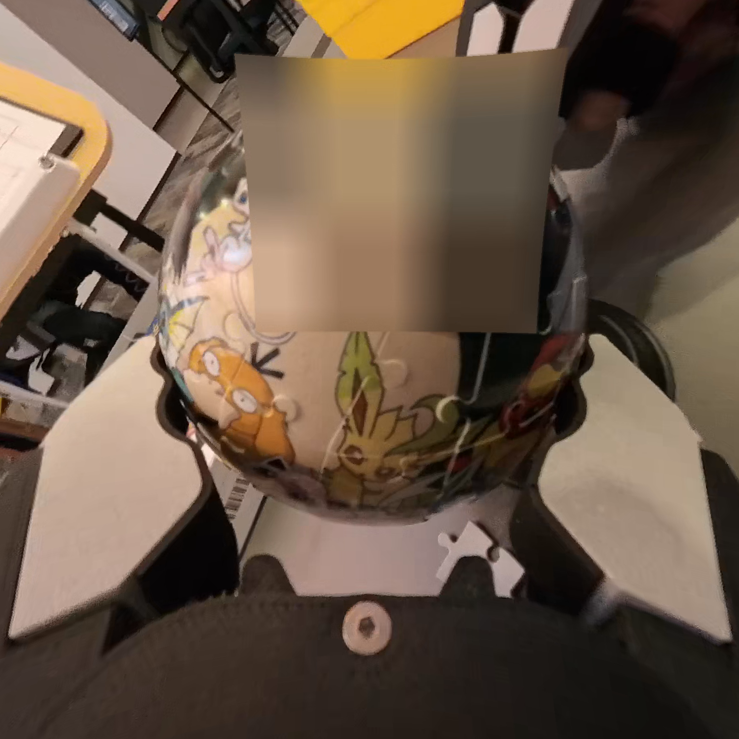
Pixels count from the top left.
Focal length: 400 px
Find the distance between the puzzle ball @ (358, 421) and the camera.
Estimated at 0.075 meters.

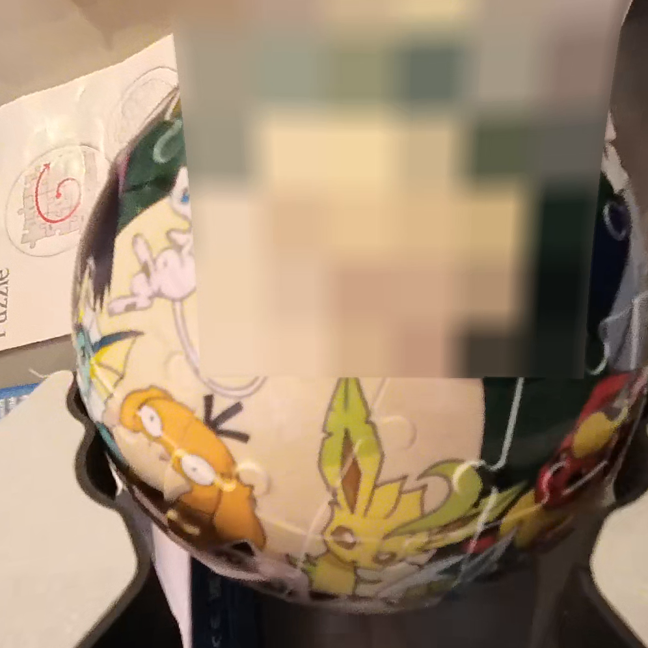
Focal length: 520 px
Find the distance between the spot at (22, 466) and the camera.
Estimated at 0.090 meters.

